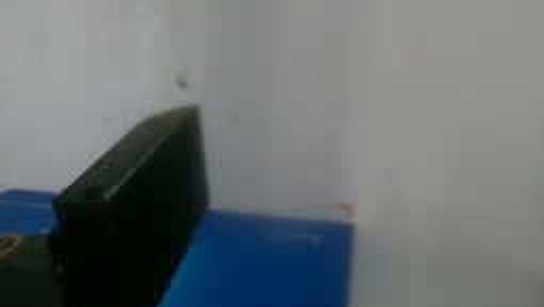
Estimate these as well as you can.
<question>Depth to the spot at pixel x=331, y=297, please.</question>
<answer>~23.1 centimeters</answer>
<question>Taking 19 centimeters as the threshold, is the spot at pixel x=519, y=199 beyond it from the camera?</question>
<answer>yes</answer>
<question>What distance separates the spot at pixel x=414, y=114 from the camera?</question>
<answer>~28.4 centimeters</answer>
